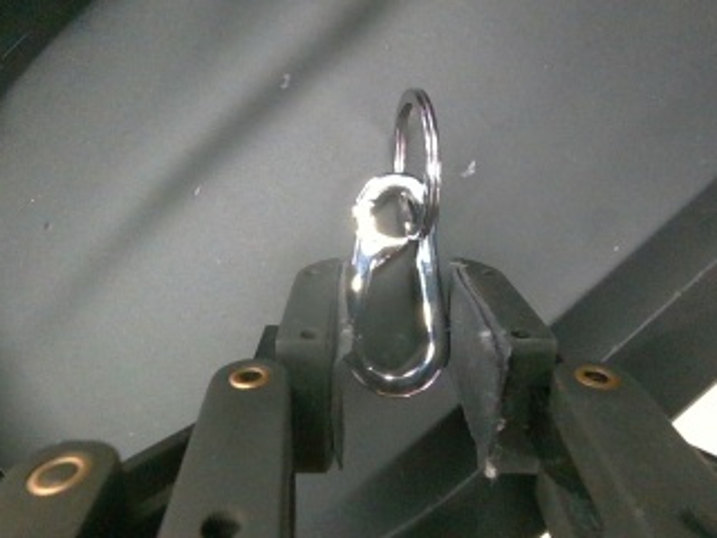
Using depth, how far is the spot at <151, 433> from the silver snap clip at <395, 308>? Measure in cm. Use a full sentence.
Between the spot at <151, 433> and the silver snap clip at <395, 308>, the distance is 6.9 centimeters.
Which is nearer in depth, the spot at <72, 501> or the spot at <97, 88>? Use a full sentence.
In this photo, of the spot at <72, 501> and the spot at <97, 88>, the one closer to the camera is the spot at <72, 501>.
Compute the norm of the vector from the spot at <72, 501> to the spot at <97, 88>. Measure in cm. Use a full sentence.
Taking depth into account, the spot at <72, 501> and the spot at <97, 88> are 9.6 centimeters apart.
I'd like to know which is nearer the camera: the spot at <59, 317> or the spot at <496, 413>. Use a full sentence.
In the depth comparison of the spot at <59, 317> and the spot at <496, 413>, the closer one is the spot at <496, 413>.
From this vantage point, how far off is the silver snap clip at <395, 308>? Measure in cm. Use a full sentence.
Looking through the camera, the silver snap clip at <395, 308> is about 9.5 centimeters away.
Estimate how far the spot at <635, 126> lies from the spot at <496, 413> in the physical scene. Measure in cm. Use a full sentence.
The segment joining the spot at <496, 413> and the spot at <635, 126> has a length of 8.2 centimeters.
